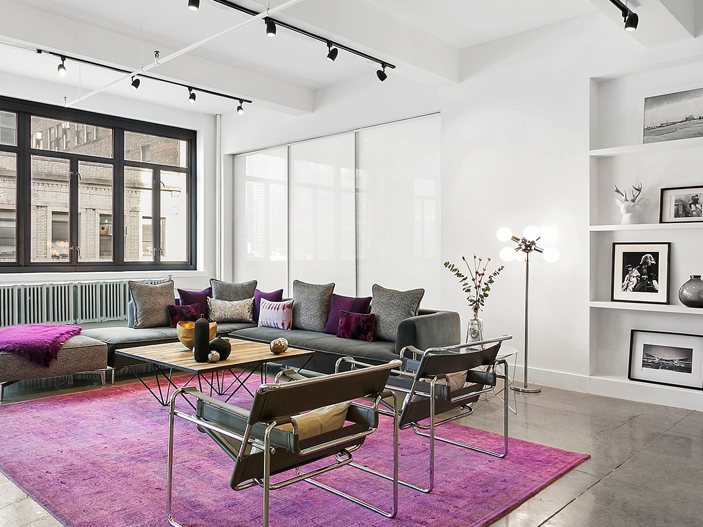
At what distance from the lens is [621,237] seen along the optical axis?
16.3 ft

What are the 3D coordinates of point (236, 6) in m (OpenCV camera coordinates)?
(-0.84, -1.88, 4.14)

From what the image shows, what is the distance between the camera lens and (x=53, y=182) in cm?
714

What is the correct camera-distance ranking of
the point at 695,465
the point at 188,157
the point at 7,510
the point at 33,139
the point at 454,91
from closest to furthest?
the point at 7,510, the point at 695,465, the point at 454,91, the point at 33,139, the point at 188,157

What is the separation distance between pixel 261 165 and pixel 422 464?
18.8 ft

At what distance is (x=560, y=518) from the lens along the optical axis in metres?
2.60

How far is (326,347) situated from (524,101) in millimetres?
2940

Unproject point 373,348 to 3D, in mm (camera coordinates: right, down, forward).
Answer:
(191, 739, 4930)

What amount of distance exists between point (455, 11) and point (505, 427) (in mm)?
3533

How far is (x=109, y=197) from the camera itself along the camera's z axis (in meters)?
7.66

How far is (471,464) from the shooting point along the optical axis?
10.7ft

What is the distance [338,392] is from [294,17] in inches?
124

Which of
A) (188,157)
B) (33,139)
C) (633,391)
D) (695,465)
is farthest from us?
(188,157)

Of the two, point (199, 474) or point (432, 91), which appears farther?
point (432, 91)

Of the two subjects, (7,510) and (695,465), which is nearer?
(7,510)

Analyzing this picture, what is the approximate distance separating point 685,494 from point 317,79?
5.62m

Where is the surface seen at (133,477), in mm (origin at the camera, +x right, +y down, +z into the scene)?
(-1179, 1154, 3062)

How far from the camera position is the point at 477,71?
5609 millimetres

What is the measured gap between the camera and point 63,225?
724cm

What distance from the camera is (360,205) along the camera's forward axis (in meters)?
6.72

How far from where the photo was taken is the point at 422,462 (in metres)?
3.29

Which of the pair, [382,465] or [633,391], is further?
[633,391]

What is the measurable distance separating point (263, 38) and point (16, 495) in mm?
4482
